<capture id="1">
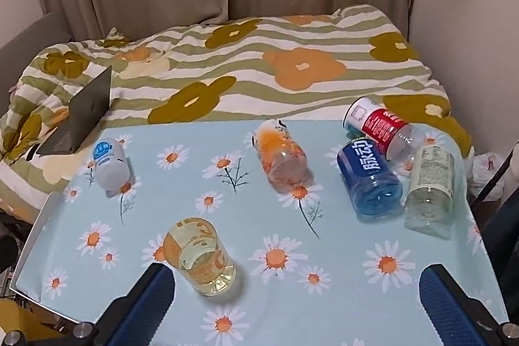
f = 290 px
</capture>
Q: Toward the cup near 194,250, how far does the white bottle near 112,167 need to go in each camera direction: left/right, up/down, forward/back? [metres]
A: Right: 0.187 m, down: 0.092 m, back: 0.120 m
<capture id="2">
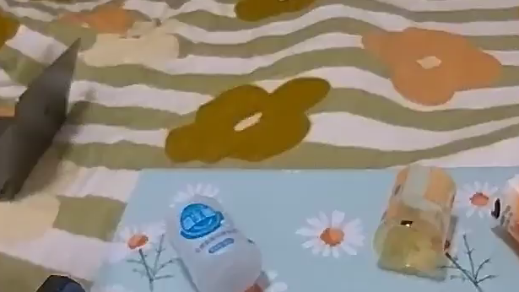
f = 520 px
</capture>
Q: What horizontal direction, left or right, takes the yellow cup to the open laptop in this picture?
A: Left
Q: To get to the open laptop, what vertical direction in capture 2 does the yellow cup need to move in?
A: Up
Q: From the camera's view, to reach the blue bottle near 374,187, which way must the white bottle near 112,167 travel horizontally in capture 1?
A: Right
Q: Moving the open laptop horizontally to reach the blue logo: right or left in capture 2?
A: Right
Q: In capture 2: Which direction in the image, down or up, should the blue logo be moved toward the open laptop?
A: Up
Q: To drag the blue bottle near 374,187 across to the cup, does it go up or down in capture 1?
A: Down
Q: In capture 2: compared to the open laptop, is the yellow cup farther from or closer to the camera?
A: Closer
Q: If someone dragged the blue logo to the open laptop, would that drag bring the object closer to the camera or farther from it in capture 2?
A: Farther
